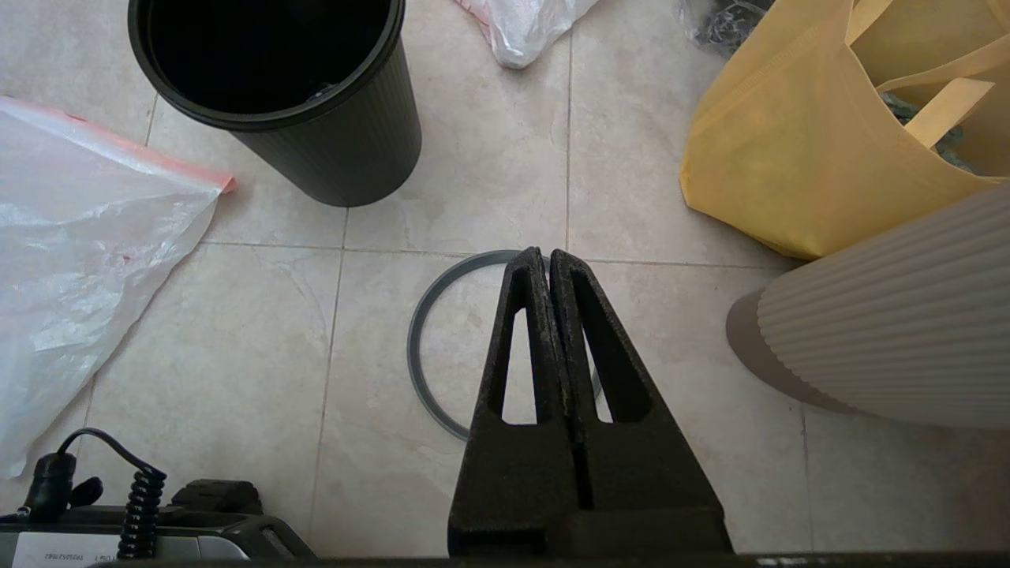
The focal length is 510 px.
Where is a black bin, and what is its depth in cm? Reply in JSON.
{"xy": [282, 69], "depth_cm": 65.5}
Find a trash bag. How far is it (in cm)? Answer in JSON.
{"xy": [106, 206], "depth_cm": 60.7}
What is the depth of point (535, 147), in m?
0.715
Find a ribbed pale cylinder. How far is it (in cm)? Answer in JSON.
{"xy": [885, 320], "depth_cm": 39.7}
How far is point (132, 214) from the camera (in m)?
0.620
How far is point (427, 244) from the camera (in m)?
0.693
